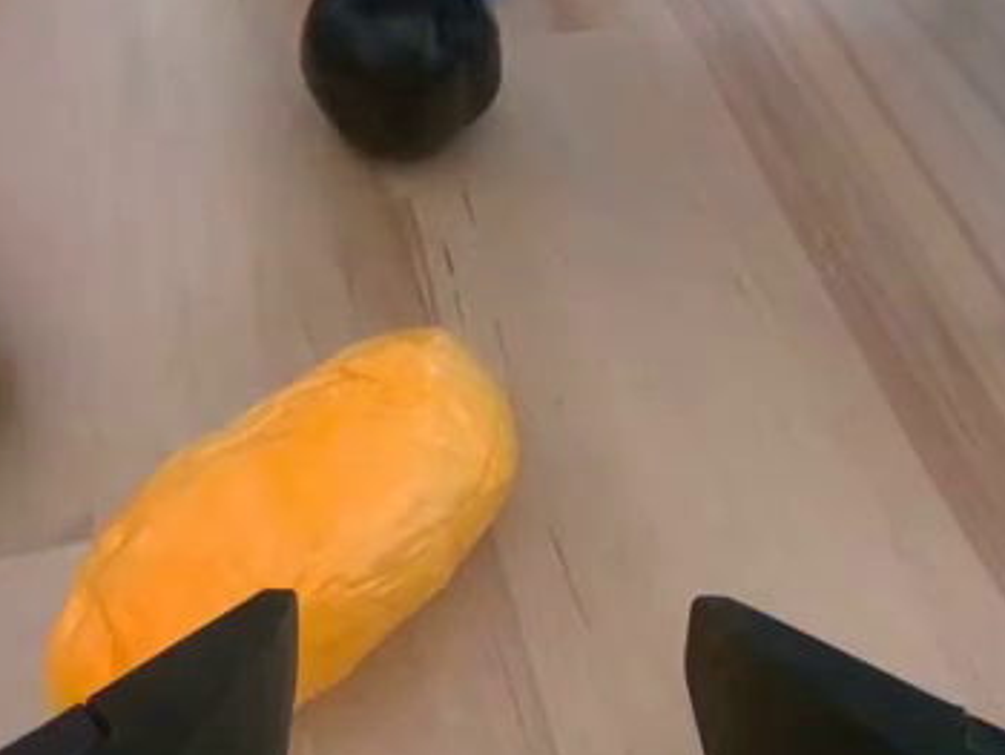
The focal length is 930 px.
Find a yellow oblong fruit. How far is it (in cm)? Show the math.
Position in the image: (331, 503)
Endpoints: (188, 449), (372, 646)
Span in pixels = sqrt((372 - 188)^2 + (646 - 449)^2) = 270 px
Real span ≈ 5.2 cm
Distance from the camera = focal length * real span / span in pixels = 930 * 5.2 / 270 = 17.9 cm
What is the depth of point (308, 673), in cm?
17.0
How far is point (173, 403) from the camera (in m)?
0.239
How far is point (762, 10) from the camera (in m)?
0.322
